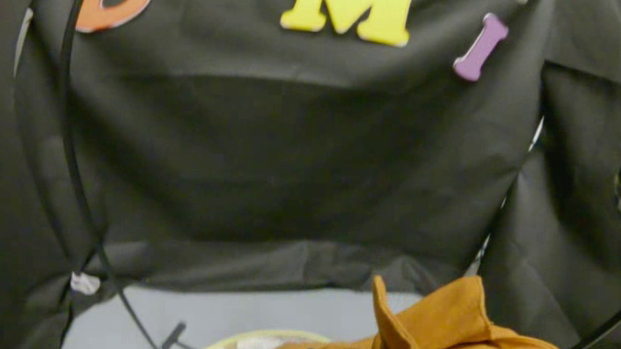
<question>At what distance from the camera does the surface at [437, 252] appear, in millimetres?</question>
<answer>944 millimetres</answer>
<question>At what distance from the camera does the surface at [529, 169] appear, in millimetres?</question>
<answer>780 millimetres</answer>
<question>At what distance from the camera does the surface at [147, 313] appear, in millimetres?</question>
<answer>862 millimetres</answer>
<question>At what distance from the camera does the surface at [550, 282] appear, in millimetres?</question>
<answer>580 millimetres</answer>
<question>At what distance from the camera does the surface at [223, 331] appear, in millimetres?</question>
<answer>845 millimetres</answer>
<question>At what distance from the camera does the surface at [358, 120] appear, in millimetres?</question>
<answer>742 millimetres</answer>
